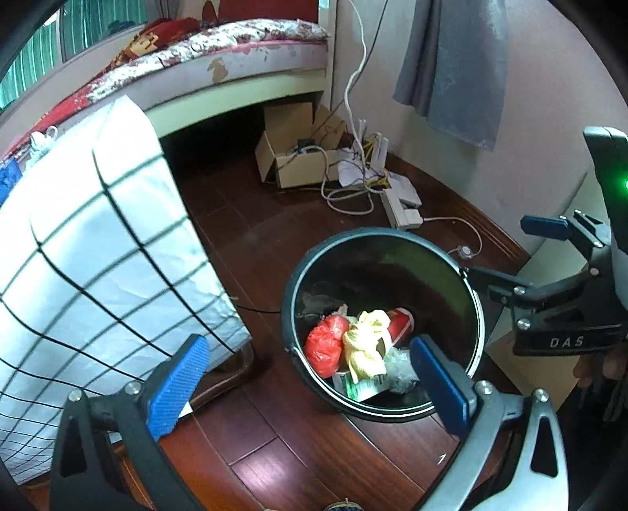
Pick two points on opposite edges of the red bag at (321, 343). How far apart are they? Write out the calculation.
Actual size ≈ 5.6 cm
Edge pixels: (305, 339), (342, 349)
Apparent size = sqrt((342 - 305)^2 + (349 - 339)^2) = 38 px
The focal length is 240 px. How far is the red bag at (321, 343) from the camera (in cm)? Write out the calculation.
Distance = focal length * actual size / apparent size = 240 * 5.6 / 38 = 35.4 cm
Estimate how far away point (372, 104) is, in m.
0.703
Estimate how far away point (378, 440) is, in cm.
34.7
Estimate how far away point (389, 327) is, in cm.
35.6
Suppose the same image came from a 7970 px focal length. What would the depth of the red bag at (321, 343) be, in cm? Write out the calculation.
Distance = focal length * actual size / apparent size = 7970 * 5.6 / 38 = 1174.5 cm
